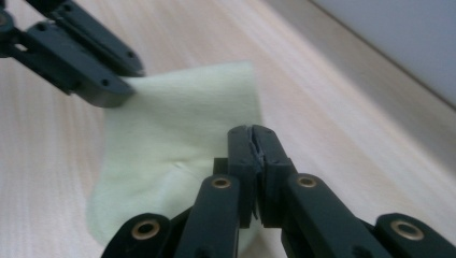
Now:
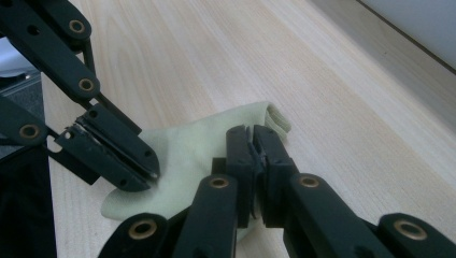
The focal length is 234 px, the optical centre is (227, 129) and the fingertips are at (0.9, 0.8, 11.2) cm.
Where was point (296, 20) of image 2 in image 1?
[268, 39]
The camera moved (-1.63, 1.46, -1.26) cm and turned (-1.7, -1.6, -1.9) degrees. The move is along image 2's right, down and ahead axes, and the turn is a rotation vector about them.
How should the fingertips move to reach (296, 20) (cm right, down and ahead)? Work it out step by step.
In image 1: (268, 39)
Lens distortion: small
Without the rotation = (268, 39) rotated by (1.7, 1.6, 1.9) degrees = (278, 32)
Disparity in x = 278 − 296 = -18 px
Pixels from centre = 278 − 227 = 51 px
Depth = (focal length × move right − pixels from centre × move ahead) / disparity = (234 × (-1.63) − 51 × (-1.26)) / (-18) = (-381.42 − (-64.26)) / (-18) = -317.16 / (-18) = 17.6 cm
Right of the camera = (x − centre x) × depth / focal length = (296 − 227) × 17.6 / 234 = 5.2 cm
Down from the camera = (y − centre y) × depth / focal length = (20 − 129) × 17.6 / 234 = -8.2 cm
Offset = (right, down, depth) − fingertips = (5.2, -8.2, 17.6) − (0.9, 0.8, 11.2) = (4.3, -9.0, 6.4) cm
Between the fingers? no
